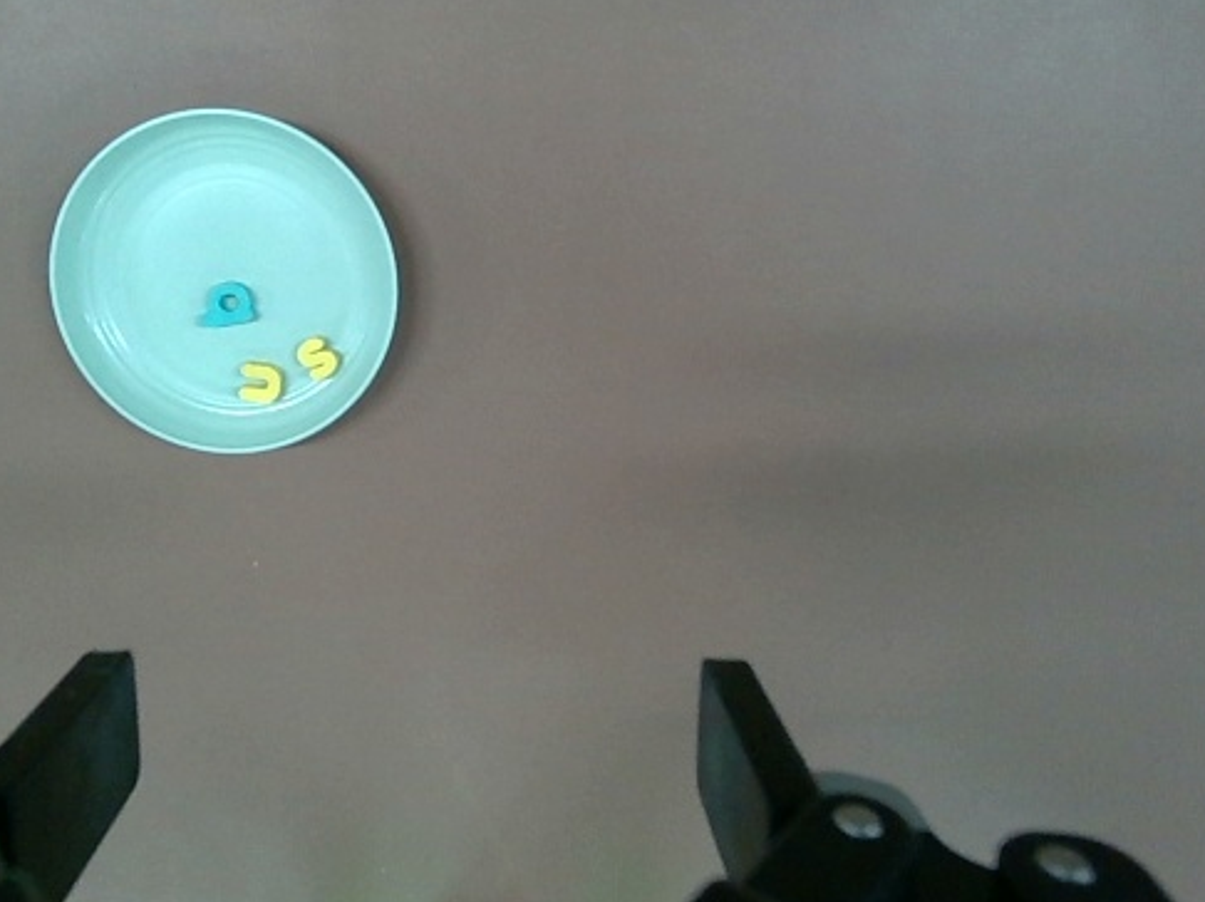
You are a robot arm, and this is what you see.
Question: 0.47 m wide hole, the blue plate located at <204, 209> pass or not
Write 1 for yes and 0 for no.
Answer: 1

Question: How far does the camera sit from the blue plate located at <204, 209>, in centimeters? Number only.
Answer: 55.4

